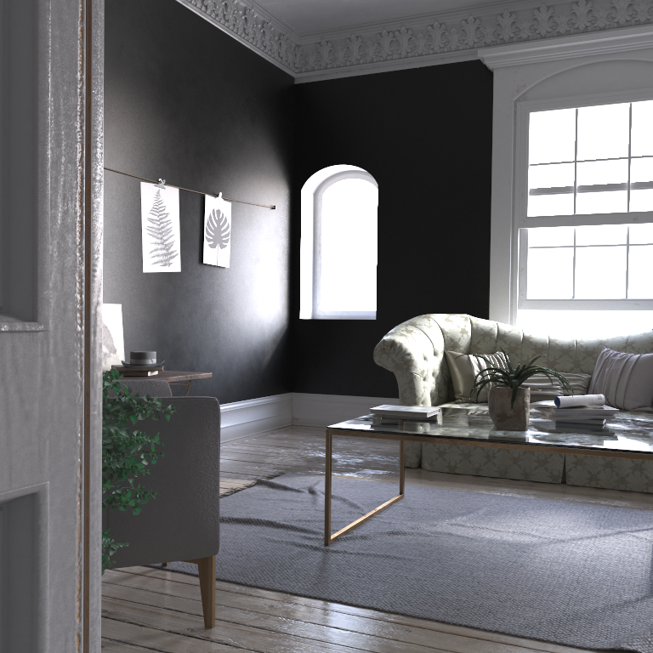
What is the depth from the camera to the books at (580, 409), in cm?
382.2
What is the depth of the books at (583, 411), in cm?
382.7
